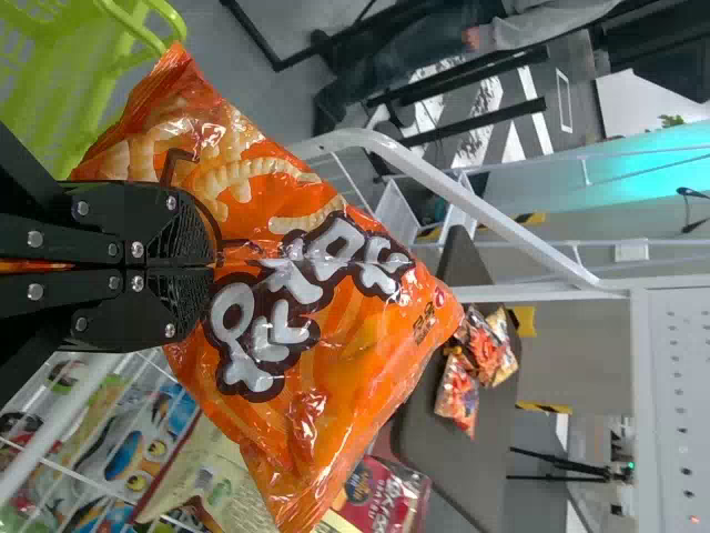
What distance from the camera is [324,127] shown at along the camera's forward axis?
2075 mm

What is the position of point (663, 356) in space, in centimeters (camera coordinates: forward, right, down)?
(37.6, 26.4, 8.1)

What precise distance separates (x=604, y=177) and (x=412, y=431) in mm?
1619

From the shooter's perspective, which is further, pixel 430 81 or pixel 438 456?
pixel 430 81

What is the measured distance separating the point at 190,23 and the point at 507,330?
5.239ft

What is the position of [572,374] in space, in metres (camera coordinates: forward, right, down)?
(1.962, 0.962, 0.502)

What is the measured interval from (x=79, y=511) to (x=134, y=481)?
2.20 inches

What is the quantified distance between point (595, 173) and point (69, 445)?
222.7cm

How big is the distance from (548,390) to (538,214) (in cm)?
85.5

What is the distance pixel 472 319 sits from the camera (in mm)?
1314

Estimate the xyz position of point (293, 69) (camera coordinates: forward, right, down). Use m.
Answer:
(1.942, -0.296, -0.869)

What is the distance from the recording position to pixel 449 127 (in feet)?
7.25

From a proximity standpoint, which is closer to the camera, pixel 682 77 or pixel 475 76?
pixel 682 77

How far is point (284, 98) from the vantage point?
1.90 m

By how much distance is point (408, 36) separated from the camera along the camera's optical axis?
5.716 ft

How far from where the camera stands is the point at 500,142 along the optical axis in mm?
4063

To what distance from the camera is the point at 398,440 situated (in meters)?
1.02

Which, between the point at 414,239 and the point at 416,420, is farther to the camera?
the point at 414,239

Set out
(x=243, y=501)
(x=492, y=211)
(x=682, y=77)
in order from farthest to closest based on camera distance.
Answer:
(x=682, y=77) > (x=492, y=211) > (x=243, y=501)

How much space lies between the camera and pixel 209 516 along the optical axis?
1.178 feet

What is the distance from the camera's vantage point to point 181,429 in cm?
50.8

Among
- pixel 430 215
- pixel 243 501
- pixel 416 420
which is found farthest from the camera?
pixel 430 215

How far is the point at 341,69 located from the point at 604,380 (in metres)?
1.85
